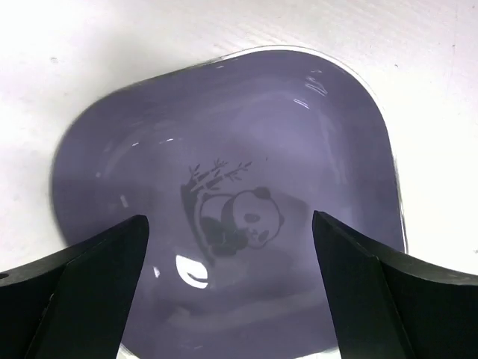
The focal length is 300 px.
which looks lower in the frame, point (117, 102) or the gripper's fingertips The gripper's fingertips
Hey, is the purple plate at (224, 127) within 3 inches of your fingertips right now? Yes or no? Yes
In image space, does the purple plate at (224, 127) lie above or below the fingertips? Above
